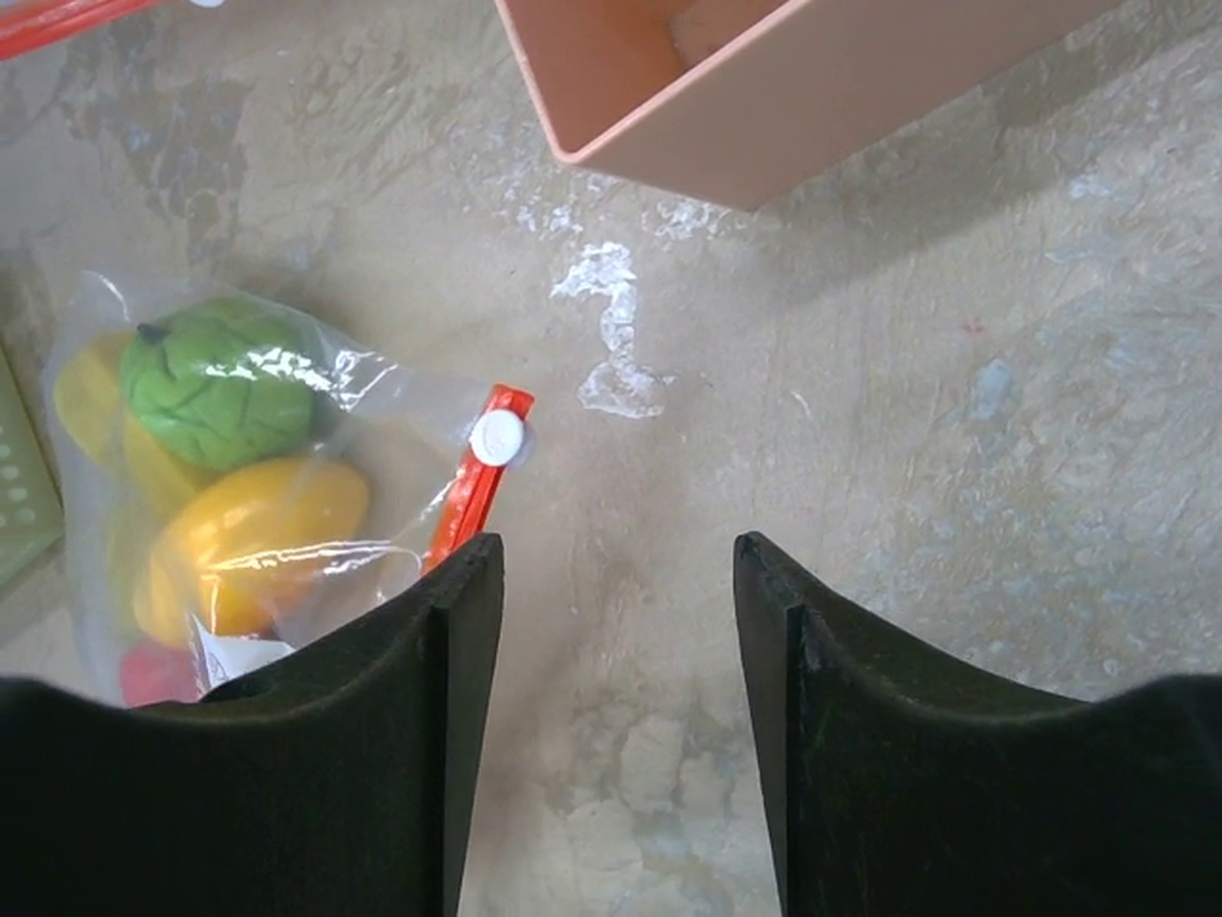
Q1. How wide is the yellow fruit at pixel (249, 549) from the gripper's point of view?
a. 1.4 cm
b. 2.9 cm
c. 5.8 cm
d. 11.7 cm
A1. c

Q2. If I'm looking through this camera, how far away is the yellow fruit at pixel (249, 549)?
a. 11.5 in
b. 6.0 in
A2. a

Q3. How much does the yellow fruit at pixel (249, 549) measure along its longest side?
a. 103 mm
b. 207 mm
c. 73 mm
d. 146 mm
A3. a

